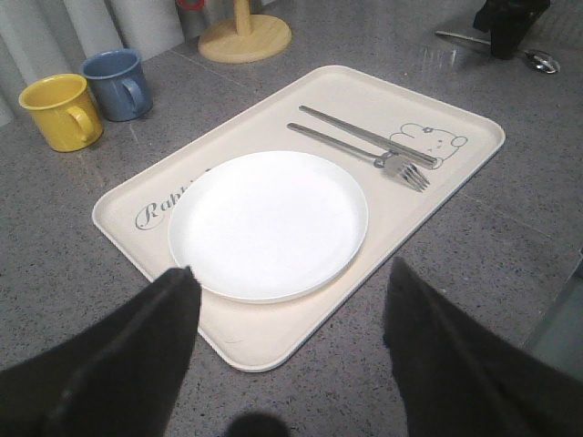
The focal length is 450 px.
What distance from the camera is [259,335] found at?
1.140 feet

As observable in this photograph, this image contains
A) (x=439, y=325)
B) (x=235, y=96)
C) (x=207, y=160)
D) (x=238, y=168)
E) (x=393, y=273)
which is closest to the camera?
(x=439, y=325)

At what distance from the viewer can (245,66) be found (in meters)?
0.666

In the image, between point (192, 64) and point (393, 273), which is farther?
point (192, 64)

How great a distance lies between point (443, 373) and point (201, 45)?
0.696m

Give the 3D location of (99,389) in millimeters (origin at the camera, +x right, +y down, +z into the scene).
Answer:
(-32, 32, 75)

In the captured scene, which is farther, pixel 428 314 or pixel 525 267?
pixel 525 267

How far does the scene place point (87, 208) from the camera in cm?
47.2

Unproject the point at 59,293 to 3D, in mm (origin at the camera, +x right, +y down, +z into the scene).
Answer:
(-205, 84, 397)

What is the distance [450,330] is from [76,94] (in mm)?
523

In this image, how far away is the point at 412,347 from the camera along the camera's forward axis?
0.104 m

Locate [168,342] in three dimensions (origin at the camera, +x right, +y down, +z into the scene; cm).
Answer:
(-2.8, 3.3, 10.2)

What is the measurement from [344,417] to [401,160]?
258 millimetres

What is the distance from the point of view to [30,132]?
58.9 cm

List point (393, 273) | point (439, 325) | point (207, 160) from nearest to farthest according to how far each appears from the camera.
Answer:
point (439, 325) → point (393, 273) → point (207, 160)

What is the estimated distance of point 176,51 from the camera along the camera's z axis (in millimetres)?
722

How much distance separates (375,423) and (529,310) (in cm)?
15.0

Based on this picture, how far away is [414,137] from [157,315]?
0.451 metres

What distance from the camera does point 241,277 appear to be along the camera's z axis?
384 mm

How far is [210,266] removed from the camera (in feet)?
1.297

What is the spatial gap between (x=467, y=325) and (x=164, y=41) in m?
0.728

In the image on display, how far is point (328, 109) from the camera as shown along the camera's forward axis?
559mm
